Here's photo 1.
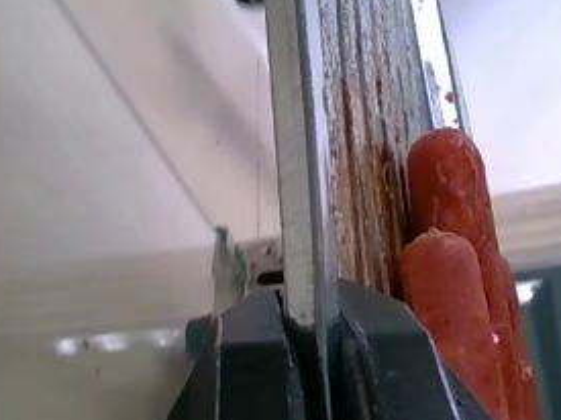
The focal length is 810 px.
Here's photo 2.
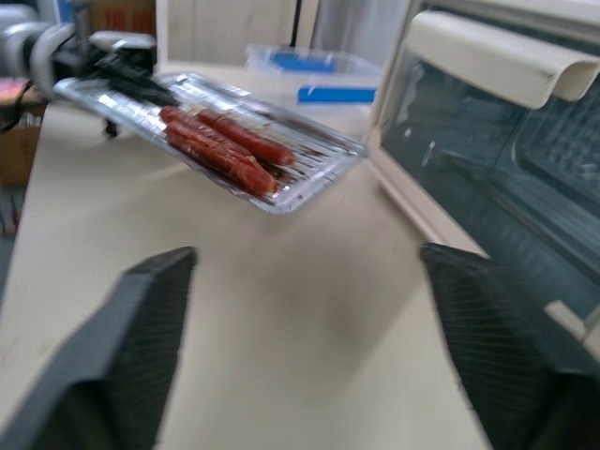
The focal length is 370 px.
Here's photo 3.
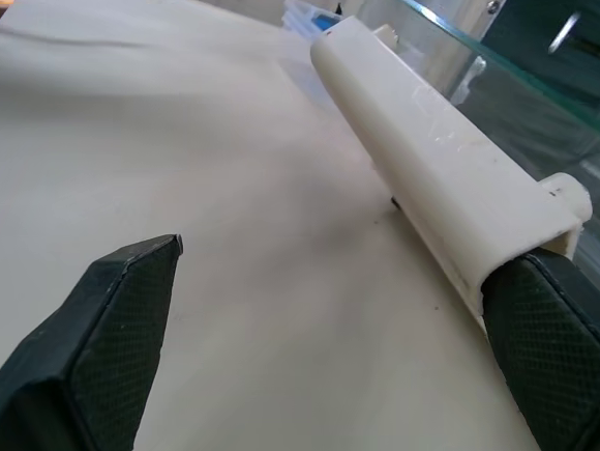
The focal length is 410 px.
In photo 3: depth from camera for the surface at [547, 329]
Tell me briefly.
67mm or so.
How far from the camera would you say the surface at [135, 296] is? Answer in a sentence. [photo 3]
The surface at [135, 296] sits about 72mm away.
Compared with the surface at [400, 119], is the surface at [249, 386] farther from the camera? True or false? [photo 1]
False
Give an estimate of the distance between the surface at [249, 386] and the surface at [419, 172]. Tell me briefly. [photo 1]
Just about 89mm.
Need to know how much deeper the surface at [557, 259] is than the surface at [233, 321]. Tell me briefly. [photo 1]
Roughly 186mm.
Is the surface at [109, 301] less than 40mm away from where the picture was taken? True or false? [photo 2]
False
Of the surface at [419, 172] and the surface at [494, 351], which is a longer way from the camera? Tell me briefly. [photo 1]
Farther: the surface at [419, 172]
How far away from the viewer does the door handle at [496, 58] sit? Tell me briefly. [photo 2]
Around 221mm.
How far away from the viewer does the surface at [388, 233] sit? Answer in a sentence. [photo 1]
That's 135mm.
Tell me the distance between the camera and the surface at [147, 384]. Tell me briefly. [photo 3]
Somewhere near 78mm.
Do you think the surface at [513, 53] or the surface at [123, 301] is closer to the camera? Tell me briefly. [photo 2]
The surface at [123, 301], I think.
